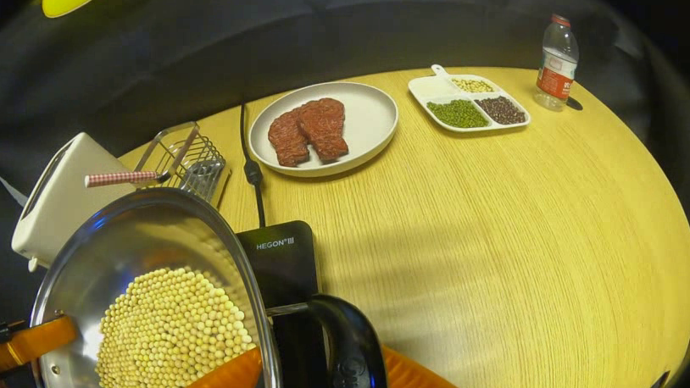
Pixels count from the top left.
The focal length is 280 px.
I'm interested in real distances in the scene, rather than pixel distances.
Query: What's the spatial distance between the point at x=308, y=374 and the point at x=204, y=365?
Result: approx 7.6 cm
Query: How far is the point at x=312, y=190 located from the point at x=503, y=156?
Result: Looks like 24.6 cm.
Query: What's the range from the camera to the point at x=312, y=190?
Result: It's 32.0 cm away.
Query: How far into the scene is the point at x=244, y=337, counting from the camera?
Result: The point at x=244, y=337 sits about 14.5 cm away.
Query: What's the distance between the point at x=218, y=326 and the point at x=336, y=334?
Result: About 11.2 cm, straight-line.
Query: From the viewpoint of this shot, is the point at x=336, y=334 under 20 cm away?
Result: yes
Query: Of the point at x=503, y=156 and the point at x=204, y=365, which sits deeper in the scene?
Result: The point at x=503, y=156 is further.
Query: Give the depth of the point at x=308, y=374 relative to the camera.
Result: The point at x=308, y=374 sits about 12.6 cm away.
